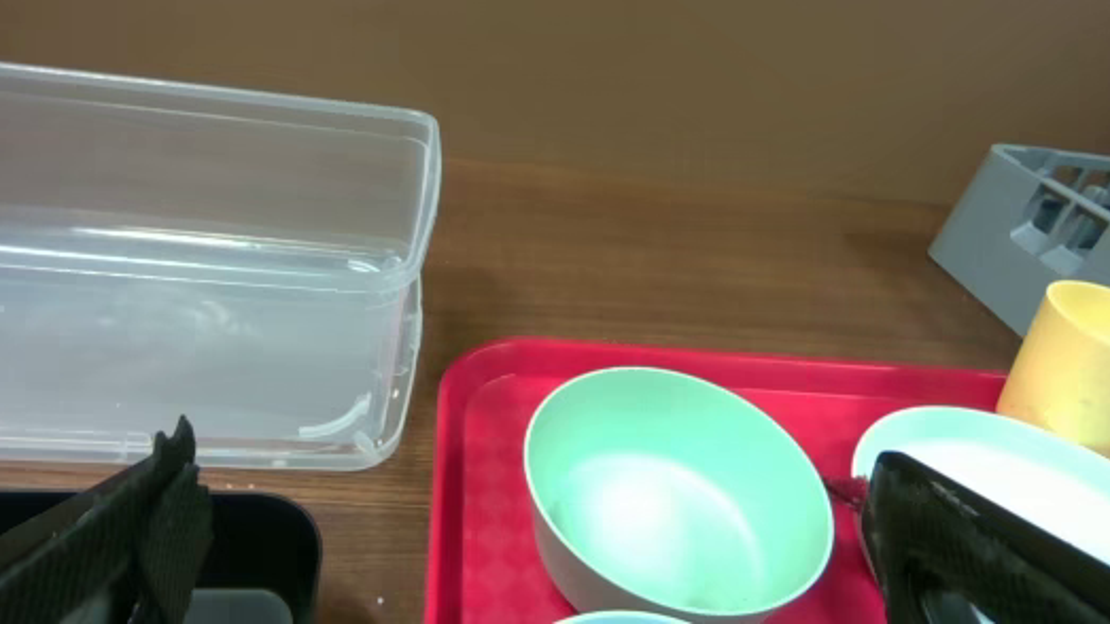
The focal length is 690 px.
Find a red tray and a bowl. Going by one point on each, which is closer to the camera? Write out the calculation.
Red tray: at (824, 397), depth ≈ 39.6 cm
Bowl: at (684, 510), depth ≈ 30.8 cm
Depths: 30.8 < 39.6
Closer: bowl
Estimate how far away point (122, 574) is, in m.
0.078
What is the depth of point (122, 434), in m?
0.293
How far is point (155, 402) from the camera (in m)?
0.295
